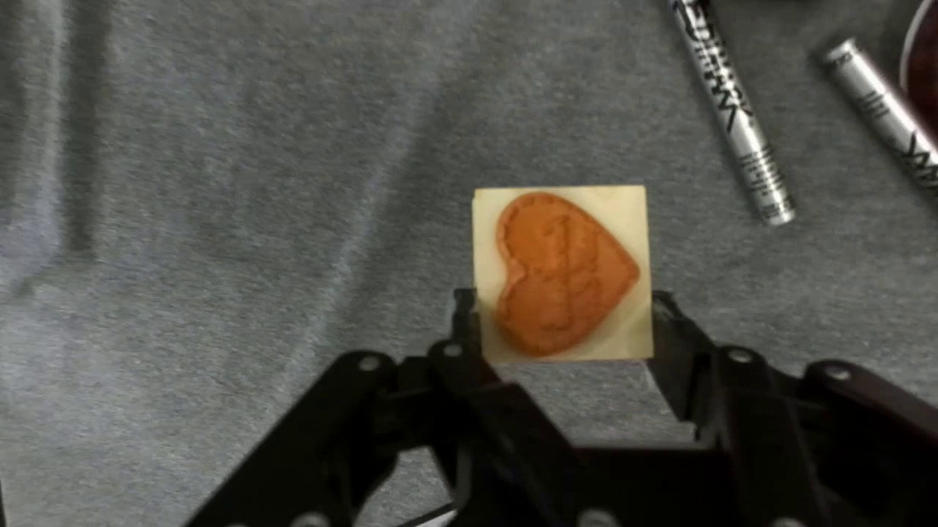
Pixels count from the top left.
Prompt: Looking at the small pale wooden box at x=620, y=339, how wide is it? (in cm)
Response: Somewhere near 5.1 cm.

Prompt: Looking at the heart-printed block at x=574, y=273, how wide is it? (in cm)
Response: Somewhere near 3.9 cm.

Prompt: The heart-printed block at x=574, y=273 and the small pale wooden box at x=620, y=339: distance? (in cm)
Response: It's about 2.3 cm.

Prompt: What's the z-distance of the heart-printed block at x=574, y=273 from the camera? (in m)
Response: I'd say 0.149 m.

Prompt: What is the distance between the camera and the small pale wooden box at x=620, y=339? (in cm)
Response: Maybe 15.2 cm.

